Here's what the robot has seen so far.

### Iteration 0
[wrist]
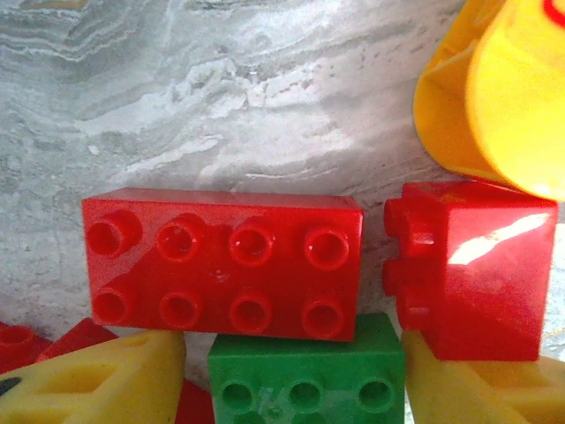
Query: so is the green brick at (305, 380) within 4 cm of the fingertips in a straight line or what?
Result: Yes
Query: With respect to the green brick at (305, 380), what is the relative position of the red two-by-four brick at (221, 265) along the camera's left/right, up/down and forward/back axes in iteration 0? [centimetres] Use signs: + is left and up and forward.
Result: [+1.9, +2.5, +0.2]

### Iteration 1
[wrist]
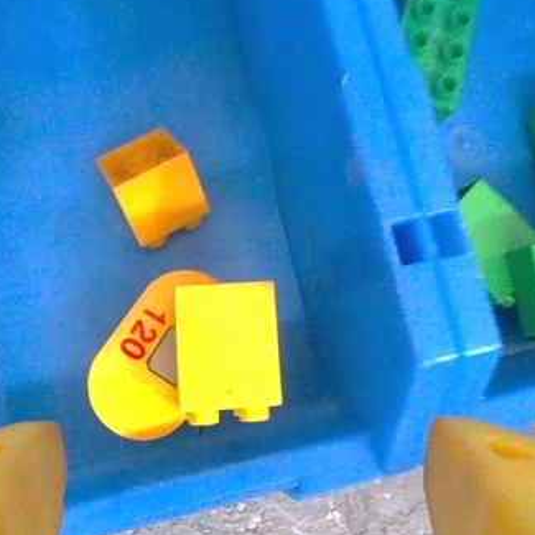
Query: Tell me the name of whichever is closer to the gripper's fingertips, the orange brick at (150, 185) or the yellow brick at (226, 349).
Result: yellow brick
